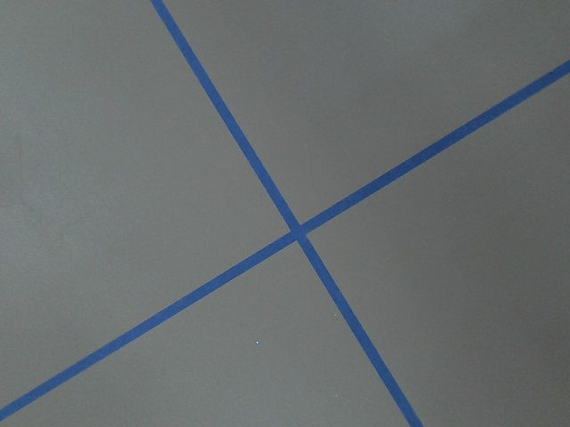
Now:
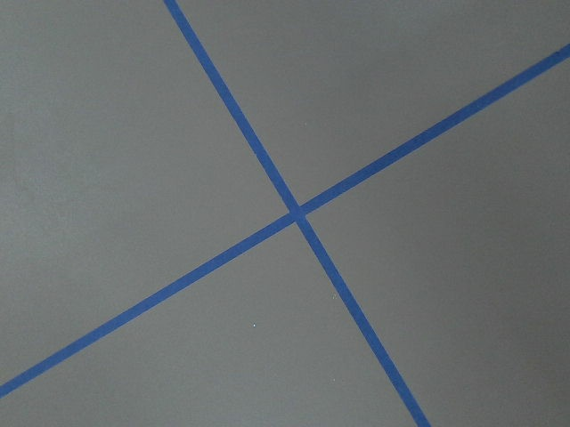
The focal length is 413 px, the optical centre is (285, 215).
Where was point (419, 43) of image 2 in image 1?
[415, 65]
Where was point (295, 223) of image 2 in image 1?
[296, 242]
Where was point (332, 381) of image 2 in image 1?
[334, 396]
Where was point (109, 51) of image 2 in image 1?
[113, 75]
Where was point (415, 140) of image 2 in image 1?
[413, 160]
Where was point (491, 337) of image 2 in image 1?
[490, 352]
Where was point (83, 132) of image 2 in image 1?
[89, 155]
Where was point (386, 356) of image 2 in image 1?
[387, 371]
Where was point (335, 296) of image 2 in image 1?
[336, 313]
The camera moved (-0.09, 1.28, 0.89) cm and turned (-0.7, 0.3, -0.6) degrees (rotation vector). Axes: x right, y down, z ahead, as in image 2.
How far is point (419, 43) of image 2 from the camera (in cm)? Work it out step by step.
Same point in image 1: (415, 65)
Lens distortion: small
Without the rotation = (415, 65) rotated by (0.7, -0.3, 0.6) degrees = (415, 61)
Parallax in y = 61 - 43 = 18 px
Pixels from centre = 61 - 215 = -154 px
Depth = (focal length * move down - pixels from centre * move ahead) / parallax = (413 * 1.28 - (-154) * 0.89) / 18 = (528.64 - (-137.06)) / 18 = 665.7 / 18 = 37.0 cm
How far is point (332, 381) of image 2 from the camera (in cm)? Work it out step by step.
Same point in image 1: (334, 396)
Lens distortion: small
Without the rotation = (334, 396) rotated by (0.7, -0.3, 0.6) degrees = (330, 390)
Parallax in y = 390 - 381 = 9 px, too small to triangulate
Depth ~ 37.7 cm
